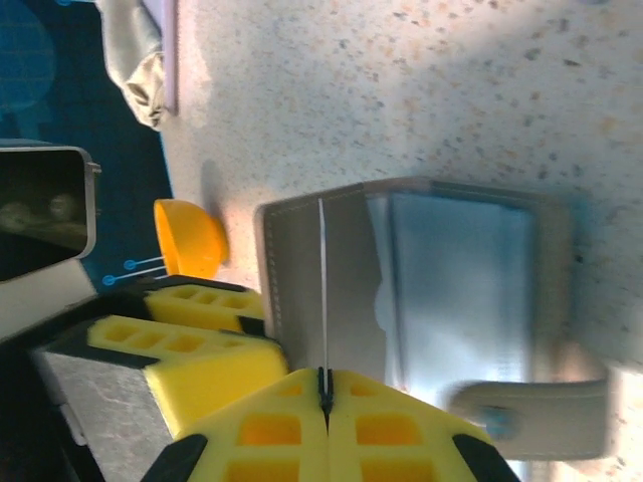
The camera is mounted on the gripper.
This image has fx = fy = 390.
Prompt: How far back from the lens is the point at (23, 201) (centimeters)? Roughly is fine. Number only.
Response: 13

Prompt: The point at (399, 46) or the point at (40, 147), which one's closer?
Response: point at (40, 147)

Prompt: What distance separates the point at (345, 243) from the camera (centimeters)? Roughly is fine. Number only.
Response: 15

